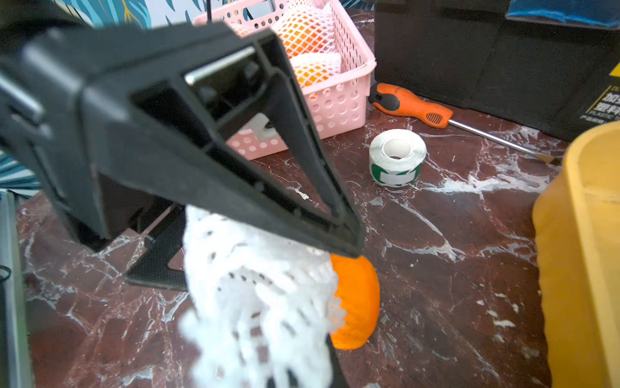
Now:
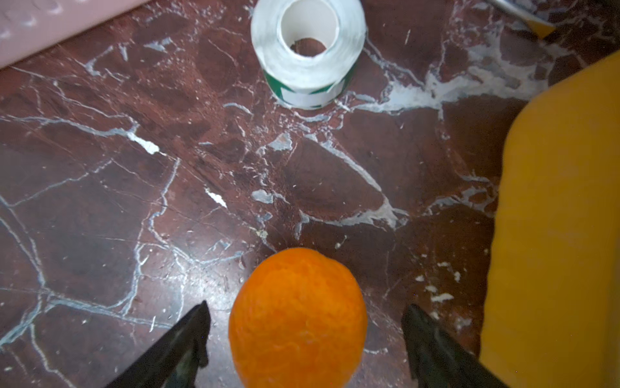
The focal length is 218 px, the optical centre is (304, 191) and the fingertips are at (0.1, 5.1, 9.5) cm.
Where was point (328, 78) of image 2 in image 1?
[407, 167]
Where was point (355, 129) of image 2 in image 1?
[422, 199]
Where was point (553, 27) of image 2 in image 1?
[553, 157]
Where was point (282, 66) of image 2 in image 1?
[383, 161]
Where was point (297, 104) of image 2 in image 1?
[387, 182]
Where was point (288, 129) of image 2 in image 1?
[381, 195]
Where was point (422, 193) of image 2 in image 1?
[474, 241]
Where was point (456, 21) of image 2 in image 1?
[484, 153]
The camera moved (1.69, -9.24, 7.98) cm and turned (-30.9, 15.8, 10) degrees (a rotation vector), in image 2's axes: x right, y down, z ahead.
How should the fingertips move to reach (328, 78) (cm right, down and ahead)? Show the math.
Match in image 1: (407, 167)
Lens distortion: small
Without the rotation = (407, 167) rotated by (30.9, -15.8, -10) degrees = (338, 18)
Parallax in y = 18 − 78 = -60 px
Pixels from centre = 18 − 191 = -173 px
Depth = (focal length × move down − pixels from centre × move ahead) ÷ parallax = (218 × (-9.24) − (-173) × 7.98) ÷ (-60) = (-2014.32 − (-1380.54)) ÷ (-60) = -633.78 ÷ (-60) = 10.6 cm
Right of the camera ≈ 1.1 cm
Down from the camera ≈ -5.1 cm
From the fingertips = (right, down, depth) − fingertips = (1.1, -5.1, 10.6) − (0.1, 5.1, 9.5) = (1.0, -10.2, 1.1) cm
Is that point where the fingertips would close? no
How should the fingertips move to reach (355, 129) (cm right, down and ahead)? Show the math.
Match in image 1: (422, 199)
Lens distortion: small
Without the rotation = (422, 199) rotated by (30.9, -15.8, -10) degrees = (353, 59)
Parallax in y = 59 − 129 = -70 px
Pixels from centre = 59 − 191 = -132 px
Depth = (focal length × move down − pixels from centre × move ahead) ÷ parallax = (218 × (-9.24) − (-132) × 7.98) ÷ (-70) = (-2014.32 − (-1053.36)) ÷ (-70) = -960.96 ÷ (-70) = 13.7 cm
Right of the camera ≈ 3.2 cm
Down from the camera ≈ -3.6 cm
From the fingertips = (right, down, depth) − fingertips = (3.2, -3.6, 13.7) − (0.1, 5.1, 9.5) = (3.1, -8.7, 4.2) cm
Is that point where the fingertips would close? no
